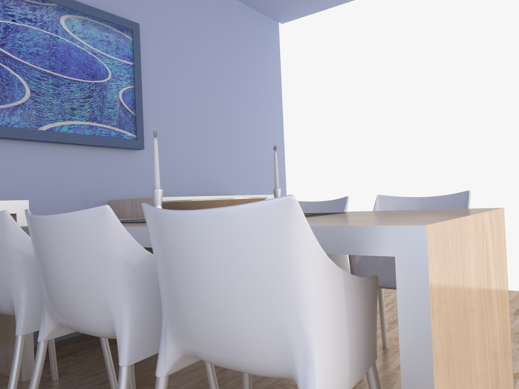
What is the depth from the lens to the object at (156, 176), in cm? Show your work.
Edge pixels: (156, 130), (156, 207)
True size across the view ≈ 27.6 cm
Apparent size = 207 − 130 = 77 px
Focal length ≈ 450 px
Depth = focal length × true size / apparent size = 450 × 27.6 / 77 = 161.3 cm
